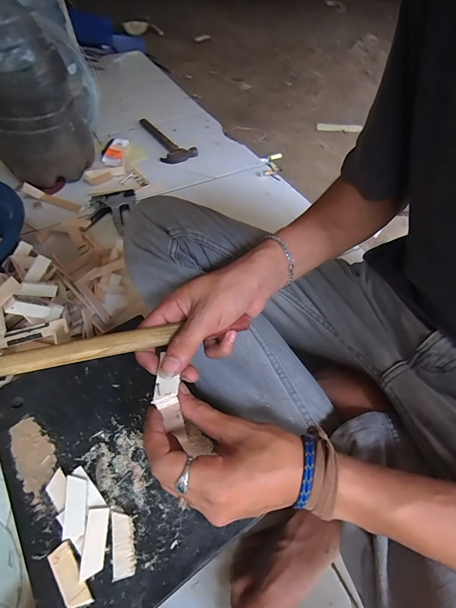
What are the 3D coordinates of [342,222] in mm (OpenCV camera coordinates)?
(131, -92, 367)

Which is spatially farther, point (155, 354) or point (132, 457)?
point (132, 457)

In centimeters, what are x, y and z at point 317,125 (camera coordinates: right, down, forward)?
(39.5, -78.8, 142.1)

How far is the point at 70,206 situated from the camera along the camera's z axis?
2.665 feet

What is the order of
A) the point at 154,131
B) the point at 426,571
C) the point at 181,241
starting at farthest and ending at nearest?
1. the point at 154,131
2. the point at 181,241
3. the point at 426,571

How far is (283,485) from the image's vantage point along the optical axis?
0.801ft

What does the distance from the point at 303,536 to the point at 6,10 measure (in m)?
0.932

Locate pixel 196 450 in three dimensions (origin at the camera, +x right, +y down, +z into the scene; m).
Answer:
(-0.033, 0.153, 0.337)

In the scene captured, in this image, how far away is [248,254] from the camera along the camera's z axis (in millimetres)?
325

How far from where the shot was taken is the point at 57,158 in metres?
0.773

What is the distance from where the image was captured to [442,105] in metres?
0.235

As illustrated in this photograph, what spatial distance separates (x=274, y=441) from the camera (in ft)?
0.832

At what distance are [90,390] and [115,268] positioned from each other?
313 mm

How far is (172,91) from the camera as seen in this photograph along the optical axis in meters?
1.239

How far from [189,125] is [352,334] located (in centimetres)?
95.9

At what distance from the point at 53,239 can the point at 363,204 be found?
635 mm

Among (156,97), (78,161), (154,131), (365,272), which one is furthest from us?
(156,97)

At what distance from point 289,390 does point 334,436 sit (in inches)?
2.65

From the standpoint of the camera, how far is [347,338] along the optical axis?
39.1 centimetres

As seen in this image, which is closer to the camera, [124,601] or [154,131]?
[124,601]

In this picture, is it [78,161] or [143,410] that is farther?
[78,161]

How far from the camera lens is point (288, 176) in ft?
3.595

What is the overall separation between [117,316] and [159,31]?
2.561 m
